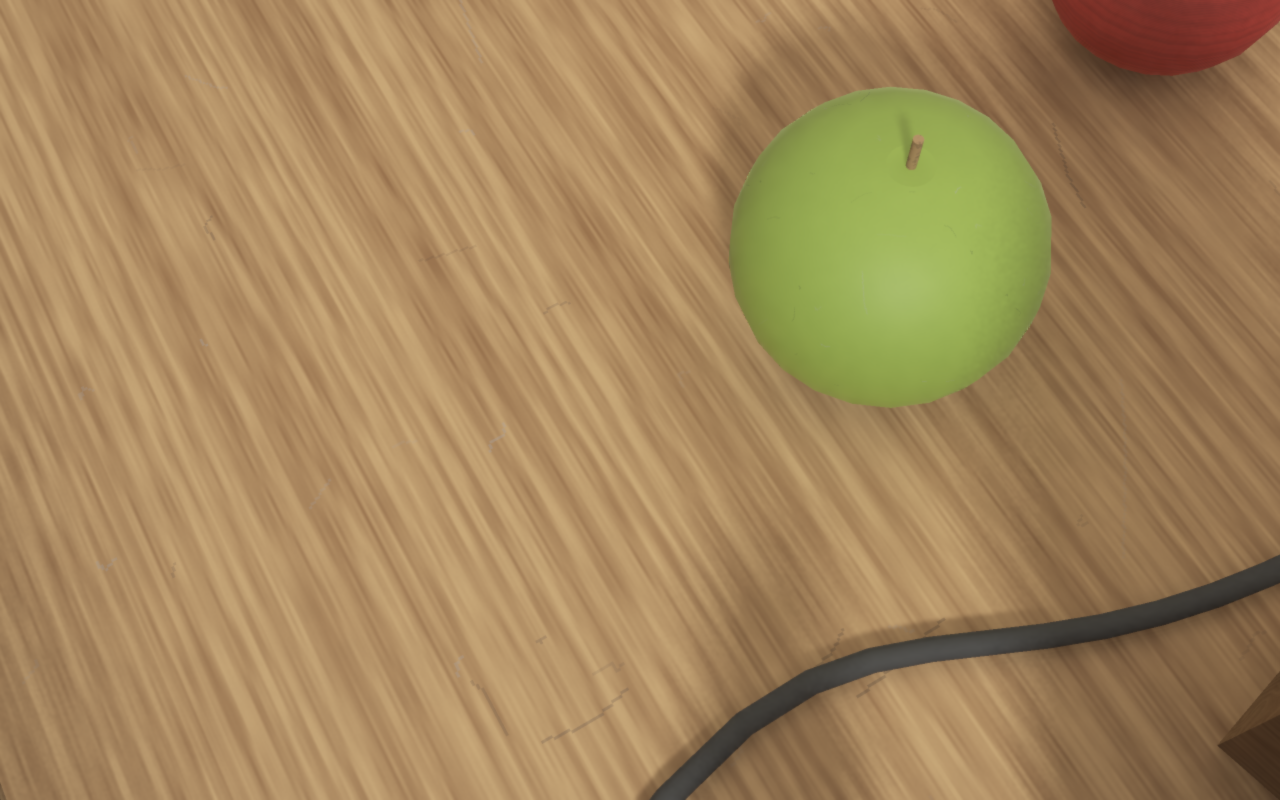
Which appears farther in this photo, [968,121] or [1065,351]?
[1065,351]

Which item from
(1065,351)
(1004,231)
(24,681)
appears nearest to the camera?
(1004,231)

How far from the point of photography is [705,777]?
0.32 meters

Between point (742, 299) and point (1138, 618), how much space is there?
125 mm

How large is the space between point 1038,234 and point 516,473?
14.5 centimetres

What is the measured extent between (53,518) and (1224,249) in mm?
330

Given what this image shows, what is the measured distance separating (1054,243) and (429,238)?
17.9cm

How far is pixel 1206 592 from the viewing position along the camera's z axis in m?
0.34

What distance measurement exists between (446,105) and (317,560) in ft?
0.48

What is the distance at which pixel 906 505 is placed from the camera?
35.3 cm

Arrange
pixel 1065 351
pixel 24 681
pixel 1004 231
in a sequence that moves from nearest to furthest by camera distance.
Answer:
pixel 1004 231, pixel 24 681, pixel 1065 351

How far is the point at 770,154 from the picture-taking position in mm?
330

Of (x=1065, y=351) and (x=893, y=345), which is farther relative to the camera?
(x=1065, y=351)

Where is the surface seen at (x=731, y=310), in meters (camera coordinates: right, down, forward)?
(0.026, -0.025, 0.378)

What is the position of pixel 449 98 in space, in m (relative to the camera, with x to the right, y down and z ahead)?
(-0.058, -0.091, 0.410)

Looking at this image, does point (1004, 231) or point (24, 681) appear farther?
point (24, 681)

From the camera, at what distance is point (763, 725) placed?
0.33m

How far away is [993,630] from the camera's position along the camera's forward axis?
333 millimetres

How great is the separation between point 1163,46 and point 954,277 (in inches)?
4.79

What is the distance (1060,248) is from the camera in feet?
1.26

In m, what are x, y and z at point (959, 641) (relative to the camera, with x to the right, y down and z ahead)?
(0.078, 0.059, 0.331)

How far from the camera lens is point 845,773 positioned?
32.5 cm

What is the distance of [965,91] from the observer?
0.41 m
